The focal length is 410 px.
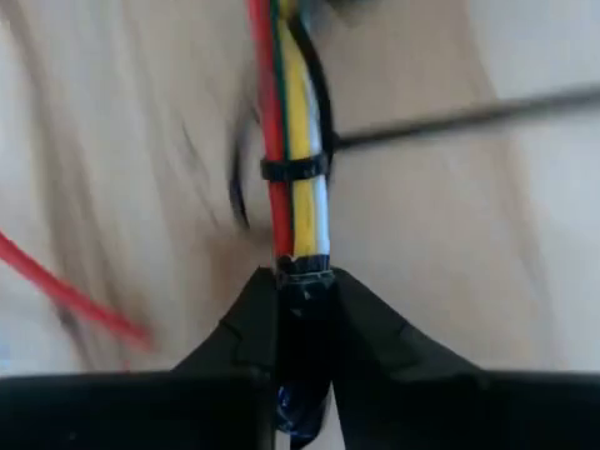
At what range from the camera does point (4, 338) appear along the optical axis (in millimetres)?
101

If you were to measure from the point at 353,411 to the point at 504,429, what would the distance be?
43 mm

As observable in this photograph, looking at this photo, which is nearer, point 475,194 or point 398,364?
point 398,364

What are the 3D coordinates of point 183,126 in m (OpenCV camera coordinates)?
(-0.032, -0.027, 0.109)

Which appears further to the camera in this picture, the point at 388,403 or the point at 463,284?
the point at 463,284

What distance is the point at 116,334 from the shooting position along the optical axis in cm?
10.4

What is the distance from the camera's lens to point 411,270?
0.111 meters

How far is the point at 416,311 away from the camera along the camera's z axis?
0.364 feet

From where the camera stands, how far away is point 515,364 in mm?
112

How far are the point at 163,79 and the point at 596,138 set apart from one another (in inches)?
4.78

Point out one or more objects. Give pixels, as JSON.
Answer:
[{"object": "thin black zip tie", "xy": [295, 168]}]

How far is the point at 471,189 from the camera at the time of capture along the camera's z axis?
0.114m

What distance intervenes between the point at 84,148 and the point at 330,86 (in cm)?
7.0

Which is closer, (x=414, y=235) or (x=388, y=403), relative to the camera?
(x=388, y=403)

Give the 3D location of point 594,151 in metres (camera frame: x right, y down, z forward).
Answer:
(0.081, -0.020, 0.117)

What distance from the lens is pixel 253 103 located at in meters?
0.111

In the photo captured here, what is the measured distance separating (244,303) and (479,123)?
0.270ft

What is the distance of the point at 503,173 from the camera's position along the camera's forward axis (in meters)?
0.115
